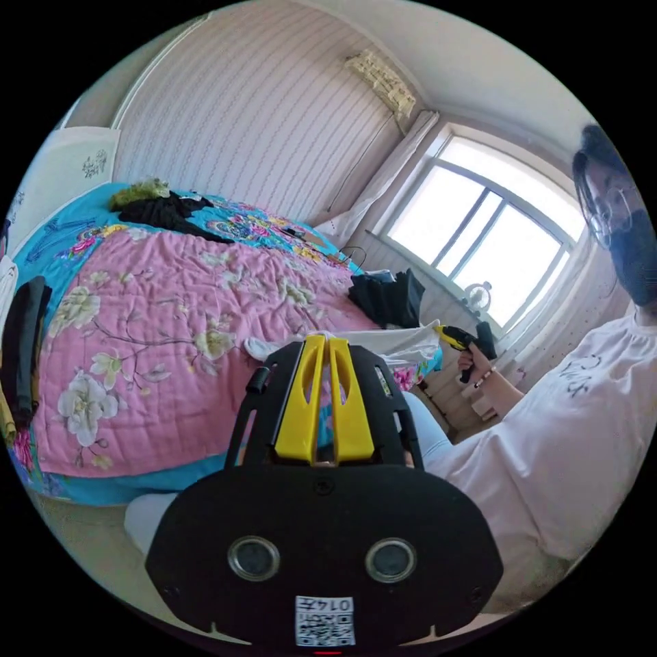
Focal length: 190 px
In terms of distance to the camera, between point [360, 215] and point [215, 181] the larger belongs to point [360, 215].
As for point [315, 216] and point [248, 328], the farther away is point [315, 216].
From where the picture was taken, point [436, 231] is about one hundred ninety-four centimetres away.
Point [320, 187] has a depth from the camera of one hundred ninety-six centimetres.
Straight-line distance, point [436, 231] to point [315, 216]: one hundred fifty-three centimetres.
